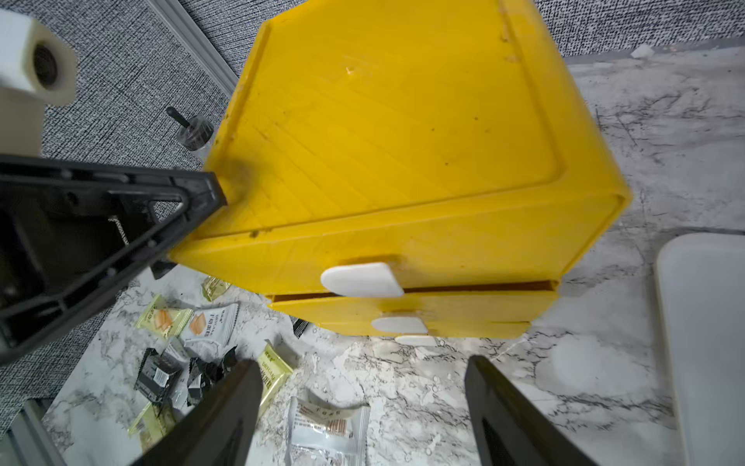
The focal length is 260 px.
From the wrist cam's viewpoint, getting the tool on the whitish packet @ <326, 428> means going down.
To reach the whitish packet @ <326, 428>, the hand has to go left.
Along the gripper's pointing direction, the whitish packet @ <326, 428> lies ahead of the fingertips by 3.4 inches.
